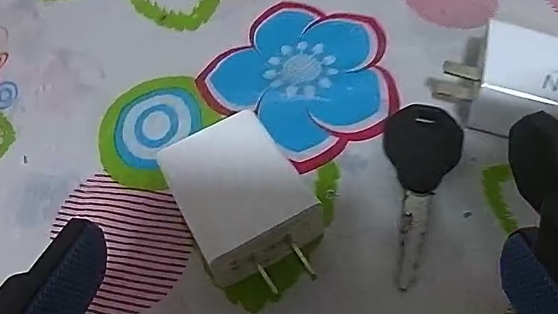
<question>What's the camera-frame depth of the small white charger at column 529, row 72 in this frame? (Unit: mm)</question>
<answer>Somewhere near 171 mm.</answer>
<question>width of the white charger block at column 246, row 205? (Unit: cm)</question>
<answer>About 4 cm, judging by the image.</answer>
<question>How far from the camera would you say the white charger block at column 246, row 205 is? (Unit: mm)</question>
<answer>141 mm.</answer>
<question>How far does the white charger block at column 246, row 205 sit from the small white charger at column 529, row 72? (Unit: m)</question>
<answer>Somewhere around 0.12 m.</answer>
